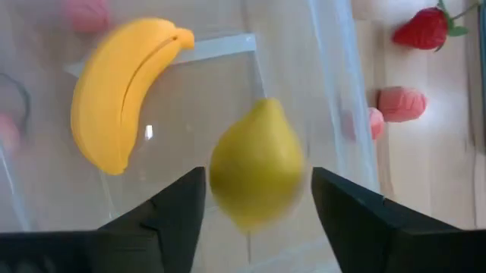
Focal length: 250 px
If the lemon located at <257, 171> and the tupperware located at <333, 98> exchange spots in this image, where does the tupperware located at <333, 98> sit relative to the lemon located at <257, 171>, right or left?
left

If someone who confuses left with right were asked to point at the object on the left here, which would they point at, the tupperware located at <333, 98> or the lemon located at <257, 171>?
the tupperware

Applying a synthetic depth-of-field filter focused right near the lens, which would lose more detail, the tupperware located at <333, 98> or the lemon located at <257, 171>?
the tupperware

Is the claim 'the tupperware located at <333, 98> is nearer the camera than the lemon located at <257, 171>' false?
yes

